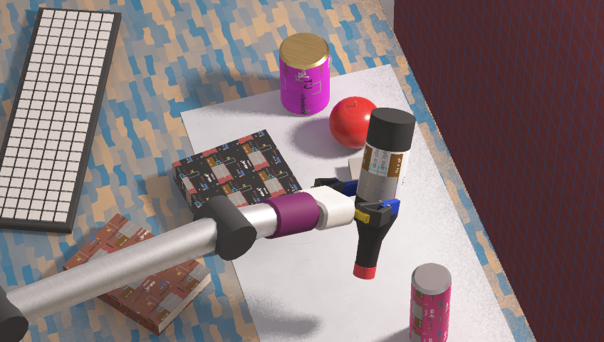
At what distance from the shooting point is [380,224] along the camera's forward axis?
2.607 metres

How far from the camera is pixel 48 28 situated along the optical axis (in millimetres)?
3113

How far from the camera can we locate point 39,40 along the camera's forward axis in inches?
121.88

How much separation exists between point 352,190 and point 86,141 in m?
0.479

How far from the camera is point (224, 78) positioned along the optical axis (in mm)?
3063

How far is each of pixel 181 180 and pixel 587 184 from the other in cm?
66.9

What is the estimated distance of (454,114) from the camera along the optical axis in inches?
150.77

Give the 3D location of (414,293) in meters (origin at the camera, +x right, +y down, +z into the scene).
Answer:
(0.149, 0.162, 2.649)

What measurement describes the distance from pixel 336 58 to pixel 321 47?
0.139 m

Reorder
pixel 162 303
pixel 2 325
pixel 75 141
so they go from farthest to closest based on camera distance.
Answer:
pixel 75 141, pixel 162 303, pixel 2 325

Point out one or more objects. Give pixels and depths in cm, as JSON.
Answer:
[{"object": "can", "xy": [304, 73], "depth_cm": 293.3}, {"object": "keyboard", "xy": [55, 118], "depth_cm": 299.2}]

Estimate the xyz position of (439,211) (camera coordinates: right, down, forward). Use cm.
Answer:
(19.8, 5.8, 288.7)

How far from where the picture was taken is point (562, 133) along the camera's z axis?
3204mm

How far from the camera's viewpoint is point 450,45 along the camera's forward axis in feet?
12.262

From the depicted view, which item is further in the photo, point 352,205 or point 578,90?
point 578,90

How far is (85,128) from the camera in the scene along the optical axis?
2.978 meters

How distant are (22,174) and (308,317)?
48.4 centimetres

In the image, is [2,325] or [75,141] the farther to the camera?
[75,141]
